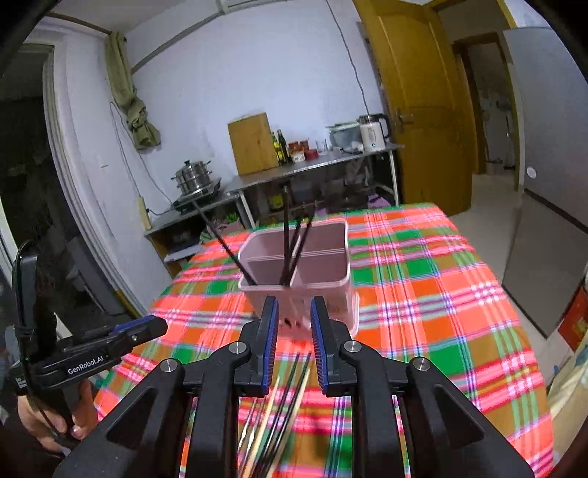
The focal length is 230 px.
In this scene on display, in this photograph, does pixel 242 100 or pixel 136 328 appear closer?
pixel 136 328

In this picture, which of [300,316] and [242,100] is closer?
[300,316]

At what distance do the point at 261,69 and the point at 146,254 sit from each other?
1.605m

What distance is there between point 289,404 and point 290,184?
5.196 ft

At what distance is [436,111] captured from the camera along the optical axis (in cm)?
122.7

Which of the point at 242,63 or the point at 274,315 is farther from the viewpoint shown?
the point at 242,63

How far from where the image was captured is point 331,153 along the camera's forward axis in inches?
59.86

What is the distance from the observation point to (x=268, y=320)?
0.096m

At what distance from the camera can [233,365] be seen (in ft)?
0.224

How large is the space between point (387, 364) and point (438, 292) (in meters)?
0.303

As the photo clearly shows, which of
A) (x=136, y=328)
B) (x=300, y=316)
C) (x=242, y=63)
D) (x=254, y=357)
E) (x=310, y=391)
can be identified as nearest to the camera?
(x=254, y=357)

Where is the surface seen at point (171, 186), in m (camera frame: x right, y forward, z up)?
(-1.024, 1.671, 0.509)

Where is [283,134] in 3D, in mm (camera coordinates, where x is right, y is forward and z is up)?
(-67, 1591, 860)

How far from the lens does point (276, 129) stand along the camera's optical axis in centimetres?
157.0

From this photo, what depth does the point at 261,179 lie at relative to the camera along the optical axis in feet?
4.413

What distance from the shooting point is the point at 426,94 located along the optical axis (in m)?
1.165

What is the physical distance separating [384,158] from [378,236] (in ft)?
4.234

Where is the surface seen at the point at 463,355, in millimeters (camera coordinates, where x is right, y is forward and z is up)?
(218, 201, -137)

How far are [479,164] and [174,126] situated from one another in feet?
11.786

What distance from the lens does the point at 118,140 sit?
1115mm

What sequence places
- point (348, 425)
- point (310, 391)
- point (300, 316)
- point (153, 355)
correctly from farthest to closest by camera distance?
point (153, 355) > point (300, 316) > point (310, 391) > point (348, 425)

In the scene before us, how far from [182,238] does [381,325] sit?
156.2cm

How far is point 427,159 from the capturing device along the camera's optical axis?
1.402m
